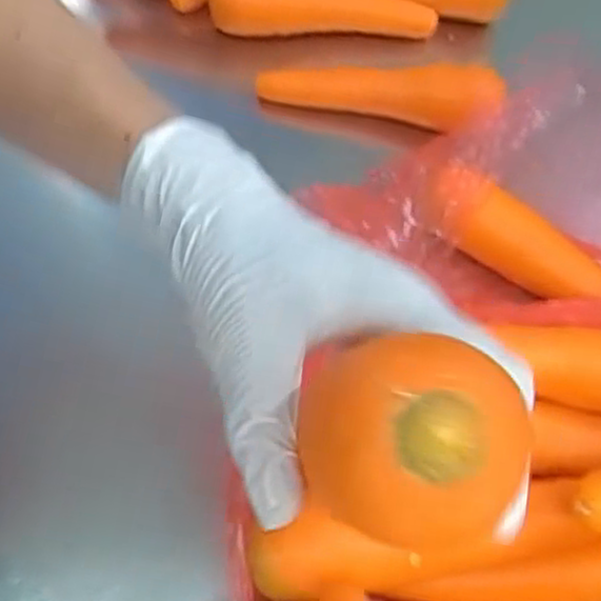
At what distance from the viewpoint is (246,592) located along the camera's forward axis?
0.37 m

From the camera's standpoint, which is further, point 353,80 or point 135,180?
point 353,80

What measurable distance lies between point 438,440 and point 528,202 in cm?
36.1

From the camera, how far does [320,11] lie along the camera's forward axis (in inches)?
22.86

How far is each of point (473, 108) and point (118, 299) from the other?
0.33 metres

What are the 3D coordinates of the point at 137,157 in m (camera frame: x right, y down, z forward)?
(-0.055, -0.048, 0.258)

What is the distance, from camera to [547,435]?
0.41 meters

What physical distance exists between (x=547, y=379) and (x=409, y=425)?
0.871 feet

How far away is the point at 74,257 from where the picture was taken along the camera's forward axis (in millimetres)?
655

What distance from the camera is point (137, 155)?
0.847ft

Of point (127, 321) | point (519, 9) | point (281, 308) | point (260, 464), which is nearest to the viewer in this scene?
point (260, 464)

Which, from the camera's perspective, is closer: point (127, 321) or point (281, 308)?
point (281, 308)

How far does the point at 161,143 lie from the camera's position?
25.9cm

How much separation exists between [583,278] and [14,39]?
34.9 centimetres

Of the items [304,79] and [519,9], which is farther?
[519,9]

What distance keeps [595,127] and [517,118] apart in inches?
1.87

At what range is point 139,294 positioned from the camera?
65.1cm

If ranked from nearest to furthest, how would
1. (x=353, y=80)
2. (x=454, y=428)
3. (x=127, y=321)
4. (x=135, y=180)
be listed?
1. (x=454, y=428)
2. (x=135, y=180)
3. (x=353, y=80)
4. (x=127, y=321)

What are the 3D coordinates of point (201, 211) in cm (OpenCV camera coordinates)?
(-3.2, -2.9, 24.7)

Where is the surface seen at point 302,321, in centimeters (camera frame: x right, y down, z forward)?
(0.1, 0.6, 22.2)

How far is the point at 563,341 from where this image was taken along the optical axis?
406 mm

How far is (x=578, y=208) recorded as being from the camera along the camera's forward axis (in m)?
0.48

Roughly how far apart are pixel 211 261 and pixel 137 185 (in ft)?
0.14
